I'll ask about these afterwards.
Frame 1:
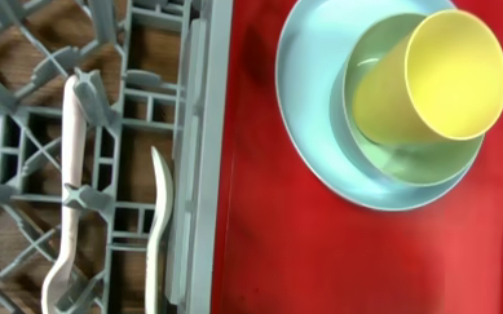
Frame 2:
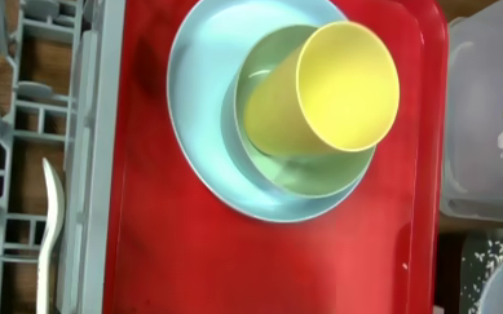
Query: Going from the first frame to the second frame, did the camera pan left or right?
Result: Right
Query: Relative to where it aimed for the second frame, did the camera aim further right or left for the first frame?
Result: Left
